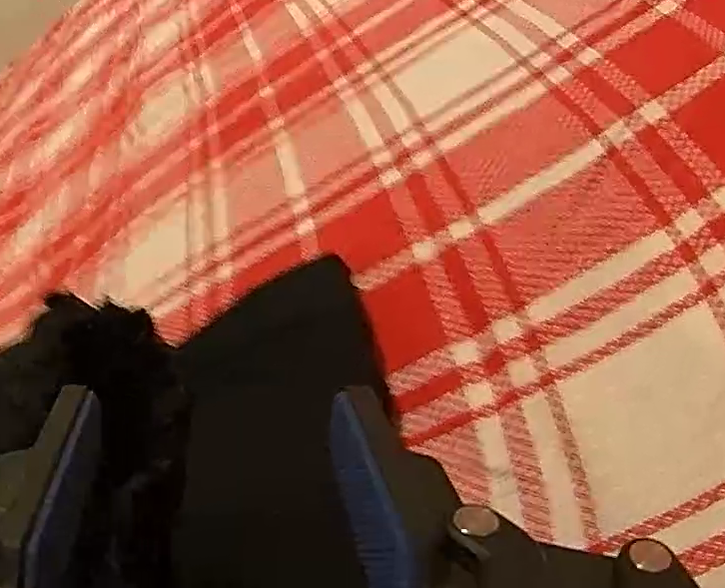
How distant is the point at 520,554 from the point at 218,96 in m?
0.35

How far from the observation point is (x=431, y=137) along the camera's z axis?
0.749 ft

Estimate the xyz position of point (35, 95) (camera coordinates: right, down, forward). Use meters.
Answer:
(-0.472, -0.293, 0.774)

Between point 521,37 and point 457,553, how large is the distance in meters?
0.21

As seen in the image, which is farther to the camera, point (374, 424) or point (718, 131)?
point (718, 131)

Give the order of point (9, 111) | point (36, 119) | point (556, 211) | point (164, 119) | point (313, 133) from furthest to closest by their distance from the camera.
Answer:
point (9, 111), point (36, 119), point (164, 119), point (313, 133), point (556, 211)

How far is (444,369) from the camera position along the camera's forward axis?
17.5cm

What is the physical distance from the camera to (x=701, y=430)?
0.13 meters

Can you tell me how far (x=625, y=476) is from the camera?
0.441 ft

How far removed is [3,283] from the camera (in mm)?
429

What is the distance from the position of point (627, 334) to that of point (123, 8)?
857 millimetres

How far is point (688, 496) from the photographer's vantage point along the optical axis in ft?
0.41

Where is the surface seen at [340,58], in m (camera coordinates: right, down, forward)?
(-0.008, -0.122, 0.306)

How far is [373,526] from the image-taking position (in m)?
0.09

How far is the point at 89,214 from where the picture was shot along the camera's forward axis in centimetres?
39.7

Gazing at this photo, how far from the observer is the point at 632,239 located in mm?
161

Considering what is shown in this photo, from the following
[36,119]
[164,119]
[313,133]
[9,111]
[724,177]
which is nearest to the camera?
[724,177]

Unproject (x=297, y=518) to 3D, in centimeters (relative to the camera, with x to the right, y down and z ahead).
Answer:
(-1.5, 6.1, 15.8)

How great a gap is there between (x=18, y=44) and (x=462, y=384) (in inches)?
83.79

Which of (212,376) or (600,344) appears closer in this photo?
(600,344)

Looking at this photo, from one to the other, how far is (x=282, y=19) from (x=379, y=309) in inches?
10.70

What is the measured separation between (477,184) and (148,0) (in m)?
0.65

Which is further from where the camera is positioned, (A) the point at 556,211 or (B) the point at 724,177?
(A) the point at 556,211
